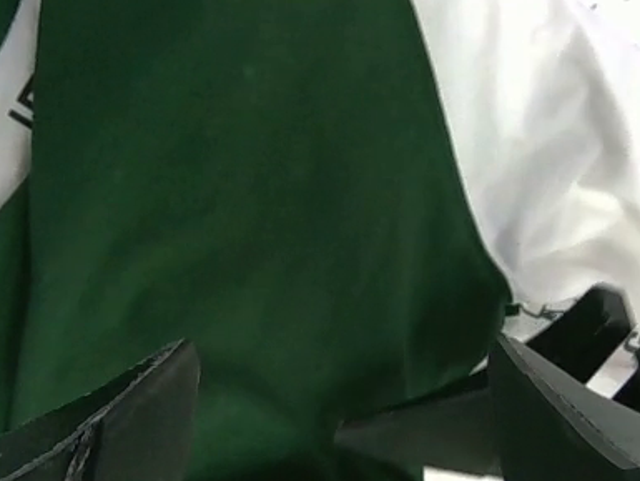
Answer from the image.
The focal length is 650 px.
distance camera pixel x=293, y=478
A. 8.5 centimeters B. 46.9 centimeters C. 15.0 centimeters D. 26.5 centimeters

D

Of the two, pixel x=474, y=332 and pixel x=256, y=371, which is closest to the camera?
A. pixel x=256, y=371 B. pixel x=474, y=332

A

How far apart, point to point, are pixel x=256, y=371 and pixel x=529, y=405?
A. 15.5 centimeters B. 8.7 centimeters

A

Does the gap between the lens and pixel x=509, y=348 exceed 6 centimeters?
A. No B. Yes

B

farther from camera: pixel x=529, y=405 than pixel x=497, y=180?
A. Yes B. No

B

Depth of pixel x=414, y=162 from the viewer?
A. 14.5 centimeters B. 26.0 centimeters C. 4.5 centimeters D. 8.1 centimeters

B

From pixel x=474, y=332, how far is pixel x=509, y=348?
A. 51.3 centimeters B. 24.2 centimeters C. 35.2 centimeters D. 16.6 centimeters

D

